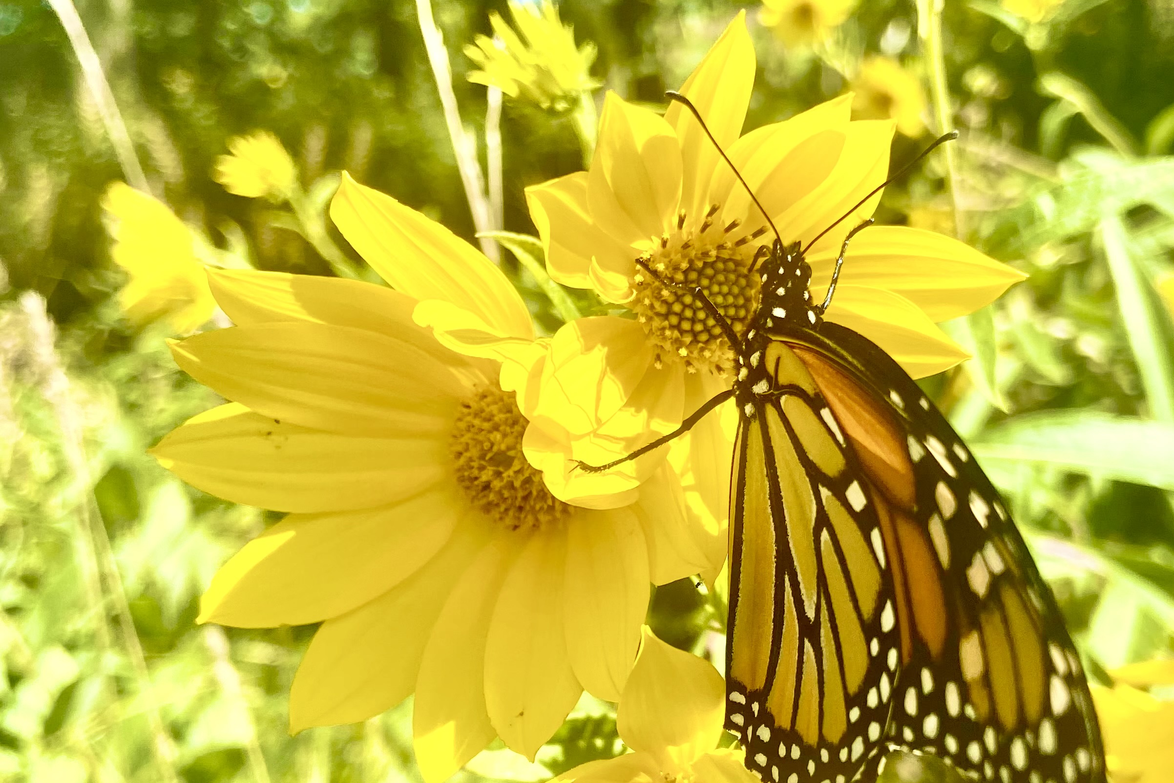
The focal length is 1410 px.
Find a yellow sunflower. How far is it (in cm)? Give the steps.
Location: (416, 497)
Edges: (286, 278), (552, 732)
Apparent size = √((552 - 286)² + (732 - 278)²) = 526 px
True size ≈ 4.5 cm
Distance = focal length × true size / apparent size = 1410 × 4.5 / 526 = 12.1 cm
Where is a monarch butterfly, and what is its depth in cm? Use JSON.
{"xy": [879, 579], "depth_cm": 13.9}
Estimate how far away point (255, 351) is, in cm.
11.7
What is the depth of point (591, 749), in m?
0.130
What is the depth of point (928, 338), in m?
0.119
